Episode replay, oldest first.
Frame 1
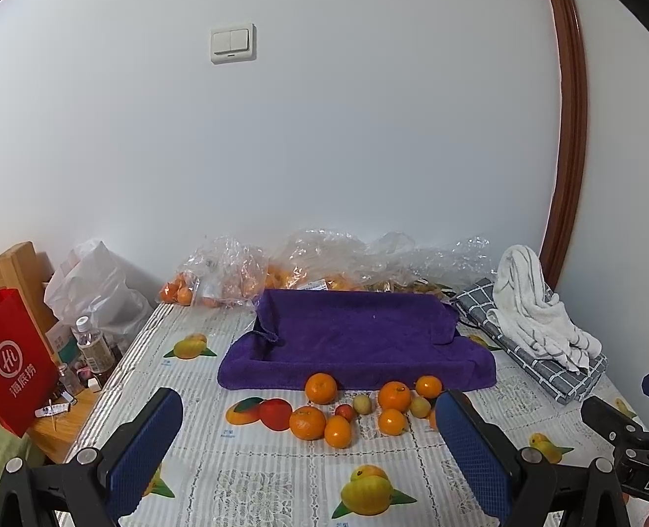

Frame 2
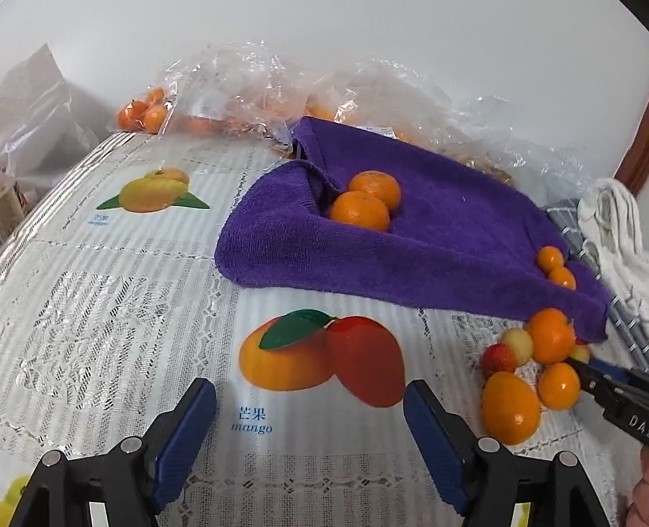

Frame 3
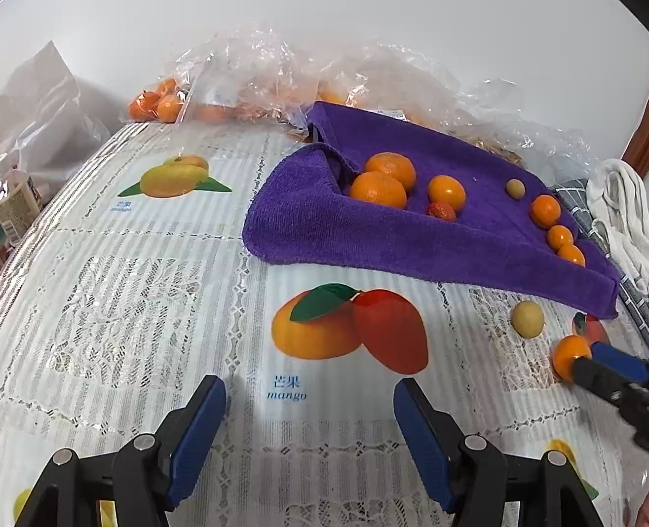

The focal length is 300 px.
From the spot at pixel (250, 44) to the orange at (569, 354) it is 423 mm.
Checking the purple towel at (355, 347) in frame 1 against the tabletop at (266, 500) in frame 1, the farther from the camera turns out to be the purple towel.
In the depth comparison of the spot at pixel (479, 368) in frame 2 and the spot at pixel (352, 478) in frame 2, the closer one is the spot at pixel (352, 478) in frame 2.
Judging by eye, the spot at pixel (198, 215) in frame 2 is 196 mm from the camera.
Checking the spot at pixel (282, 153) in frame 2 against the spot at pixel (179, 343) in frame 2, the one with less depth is the spot at pixel (179, 343) in frame 2.
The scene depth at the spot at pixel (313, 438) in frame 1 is 298 mm.
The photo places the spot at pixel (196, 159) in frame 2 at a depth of 253 mm.
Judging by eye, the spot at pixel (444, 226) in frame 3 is 173 mm from the camera.
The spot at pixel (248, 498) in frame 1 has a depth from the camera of 225 mm.
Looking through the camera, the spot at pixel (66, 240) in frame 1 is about 611 mm away.
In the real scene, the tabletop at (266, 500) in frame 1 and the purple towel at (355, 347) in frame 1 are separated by 278 mm, point to point.
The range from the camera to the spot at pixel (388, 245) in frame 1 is 604 mm.
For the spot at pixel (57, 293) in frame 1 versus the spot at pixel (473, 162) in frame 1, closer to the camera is the spot at pixel (57, 293) in frame 1.
